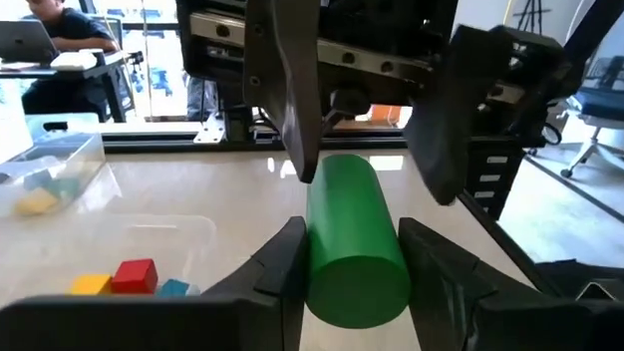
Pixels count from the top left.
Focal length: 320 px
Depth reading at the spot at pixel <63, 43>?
200.1 cm
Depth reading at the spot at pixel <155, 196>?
48.0 cm
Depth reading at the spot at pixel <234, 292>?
6.0 cm
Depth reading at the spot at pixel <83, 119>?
57.4 cm
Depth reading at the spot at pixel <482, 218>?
44.0 cm
